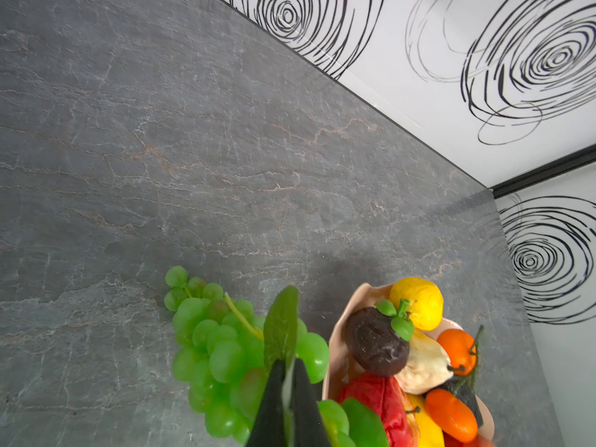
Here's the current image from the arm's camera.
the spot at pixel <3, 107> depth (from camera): 20.1 centimetres
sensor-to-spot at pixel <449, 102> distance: 57.1 centimetres
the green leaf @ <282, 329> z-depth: 9.2 centimetres
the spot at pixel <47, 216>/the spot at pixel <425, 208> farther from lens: the spot at pixel <425, 208>
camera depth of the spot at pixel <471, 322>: 47.9 centimetres
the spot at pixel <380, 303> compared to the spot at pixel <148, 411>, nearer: the spot at pixel <148, 411>
